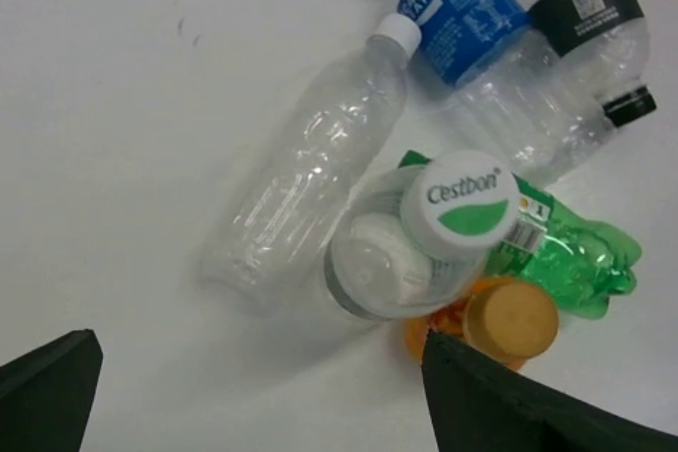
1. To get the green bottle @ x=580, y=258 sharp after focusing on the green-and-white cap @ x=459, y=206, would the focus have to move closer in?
No.
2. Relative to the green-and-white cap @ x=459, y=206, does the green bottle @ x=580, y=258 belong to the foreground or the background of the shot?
The background.
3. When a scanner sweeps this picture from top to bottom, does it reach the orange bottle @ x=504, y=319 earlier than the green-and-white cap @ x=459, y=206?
No.
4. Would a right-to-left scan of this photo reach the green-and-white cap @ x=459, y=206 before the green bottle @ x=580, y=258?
No.
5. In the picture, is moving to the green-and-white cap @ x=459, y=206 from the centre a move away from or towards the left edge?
Away from.
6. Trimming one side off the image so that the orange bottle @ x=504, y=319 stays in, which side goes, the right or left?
Left.
